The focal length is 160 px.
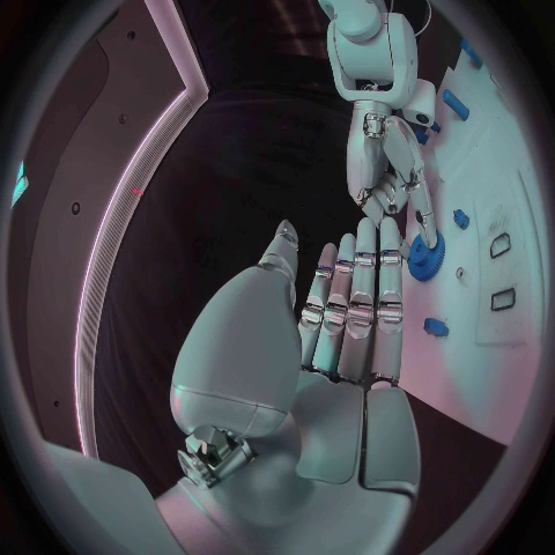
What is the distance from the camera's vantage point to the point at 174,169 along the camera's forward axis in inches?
32.63

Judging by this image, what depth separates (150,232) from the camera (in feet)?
2.451

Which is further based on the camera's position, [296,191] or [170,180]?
[170,180]

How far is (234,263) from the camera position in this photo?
2.040ft

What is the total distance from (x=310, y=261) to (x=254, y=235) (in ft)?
0.795

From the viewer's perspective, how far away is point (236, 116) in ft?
2.811

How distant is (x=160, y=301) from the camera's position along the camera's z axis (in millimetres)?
649

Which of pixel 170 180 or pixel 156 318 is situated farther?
pixel 170 180

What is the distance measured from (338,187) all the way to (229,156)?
0.607 meters

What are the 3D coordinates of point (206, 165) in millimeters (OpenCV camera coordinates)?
(-438, -529, 777)

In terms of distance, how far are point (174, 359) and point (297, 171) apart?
90.1 centimetres

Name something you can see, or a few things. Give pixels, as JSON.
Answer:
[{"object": "gear", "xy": [424, 258]}]

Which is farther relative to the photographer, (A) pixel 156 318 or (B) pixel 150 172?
(B) pixel 150 172

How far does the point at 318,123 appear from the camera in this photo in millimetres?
727

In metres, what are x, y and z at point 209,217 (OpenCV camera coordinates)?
(-0.340, -0.230, 0.689)

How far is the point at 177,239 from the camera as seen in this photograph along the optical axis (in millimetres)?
699

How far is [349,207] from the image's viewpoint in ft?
1.945

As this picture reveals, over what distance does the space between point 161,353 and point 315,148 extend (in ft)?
3.674
